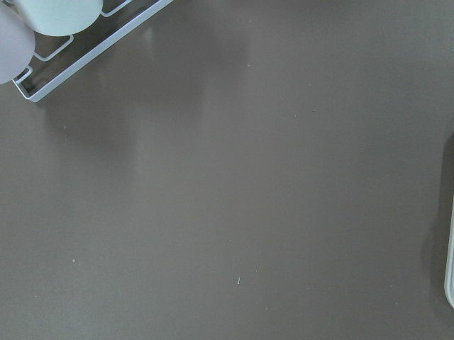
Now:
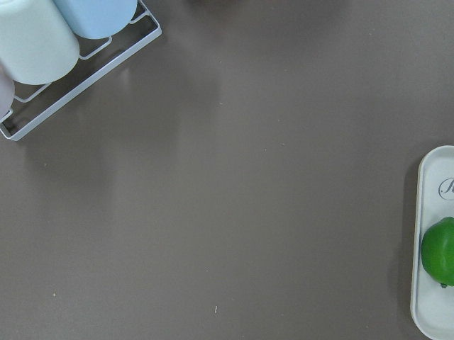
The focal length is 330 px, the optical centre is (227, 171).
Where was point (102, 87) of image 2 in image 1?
[124, 47]
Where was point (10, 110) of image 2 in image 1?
[29, 69]
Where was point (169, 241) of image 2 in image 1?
[191, 210]
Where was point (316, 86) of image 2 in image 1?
[352, 49]
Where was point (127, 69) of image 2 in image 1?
[150, 28]
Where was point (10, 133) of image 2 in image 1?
[29, 94]
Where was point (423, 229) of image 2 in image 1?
out of view
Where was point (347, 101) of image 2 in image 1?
[385, 66]
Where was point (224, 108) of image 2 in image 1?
[252, 71]
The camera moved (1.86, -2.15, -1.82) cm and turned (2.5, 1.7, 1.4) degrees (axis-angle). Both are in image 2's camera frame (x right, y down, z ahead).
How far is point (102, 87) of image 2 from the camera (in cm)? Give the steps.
Match in image 1: (124, 47)
Lens distortion: small
Without the rotation = (124, 47) rotated by (-2.5, -1.7, -1.4) degrees = (112, 65)
Parallax in y = 65 − 87 = -22 px
Pixels from centre = 65 − 171 = -106 px
Depth = (focal length × move down − pixels from centre × move ahead) ÷ parallax = (330 × (-2.15) − (-106) × (-1.82)) ÷ (-22) = (-709.5 − 192.92) ÷ (-22) = -902.42 ÷ (-22) = 41.0 cm
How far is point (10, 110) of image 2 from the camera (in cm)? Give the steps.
Match in image 1: (29, 69)
Lens distortion: small
Without the rotation = (29, 69) rotated by (-2.5, -1.7, -1.4) degrees = (16, 88)
Parallax in y = 88 − 110 = -22 px
Pixels from centre = 88 − 171 = -83 px
Depth = (focal length × move down − pixels from centre × move ahead) ÷ parallax = (330 × (-2.15) − (-83) × (-1.82)) ÷ (-22) = (-709.5 − 151.06) ÷ (-22) = -860.56 ÷ (-22) = 39.1 cm
